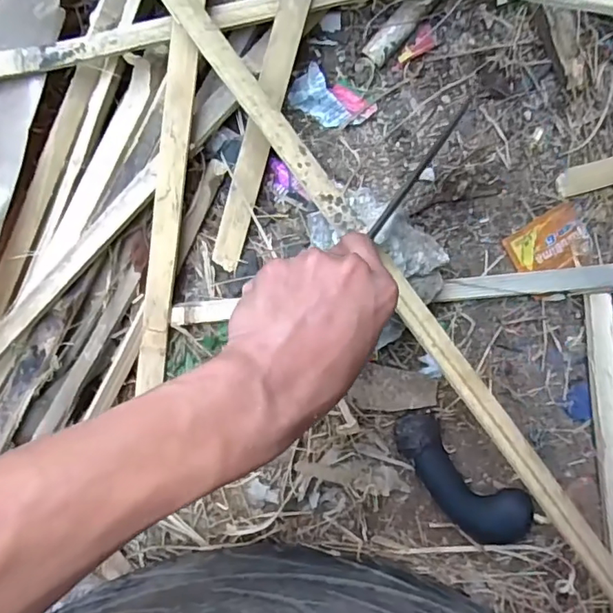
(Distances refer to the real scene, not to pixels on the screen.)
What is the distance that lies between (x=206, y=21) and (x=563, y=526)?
436mm

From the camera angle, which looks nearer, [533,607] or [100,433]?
[100,433]

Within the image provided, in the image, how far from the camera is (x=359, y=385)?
450 millimetres

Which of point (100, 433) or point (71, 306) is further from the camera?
point (71, 306)

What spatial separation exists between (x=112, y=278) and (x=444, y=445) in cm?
31.5

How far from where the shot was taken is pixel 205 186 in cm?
44.6

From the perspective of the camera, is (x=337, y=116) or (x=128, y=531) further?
(x=337, y=116)

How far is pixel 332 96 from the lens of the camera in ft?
1.433

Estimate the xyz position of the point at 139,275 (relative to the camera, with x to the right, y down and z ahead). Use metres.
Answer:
(-0.140, -0.026, 0.450)

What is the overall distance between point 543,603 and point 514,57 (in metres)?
0.461

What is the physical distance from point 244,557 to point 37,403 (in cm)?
21.1

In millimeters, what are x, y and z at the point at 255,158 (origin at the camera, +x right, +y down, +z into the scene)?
(-41, -120, 434)

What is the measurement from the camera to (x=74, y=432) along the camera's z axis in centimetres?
20.8

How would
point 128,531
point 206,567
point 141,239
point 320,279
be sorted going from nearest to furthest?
point 128,531
point 320,279
point 206,567
point 141,239

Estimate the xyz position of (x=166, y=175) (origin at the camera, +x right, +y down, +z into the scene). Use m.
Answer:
(-0.110, -0.102, 0.421)

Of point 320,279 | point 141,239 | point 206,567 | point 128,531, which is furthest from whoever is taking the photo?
point 141,239

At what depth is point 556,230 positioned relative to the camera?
452mm

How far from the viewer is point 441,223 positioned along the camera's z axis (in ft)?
1.471

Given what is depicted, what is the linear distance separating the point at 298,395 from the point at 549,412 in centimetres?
29.3

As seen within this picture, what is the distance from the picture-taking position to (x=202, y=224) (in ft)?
1.513

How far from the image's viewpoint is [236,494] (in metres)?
0.475

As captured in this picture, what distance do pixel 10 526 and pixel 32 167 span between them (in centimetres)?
34.7

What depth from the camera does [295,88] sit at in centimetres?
45.1
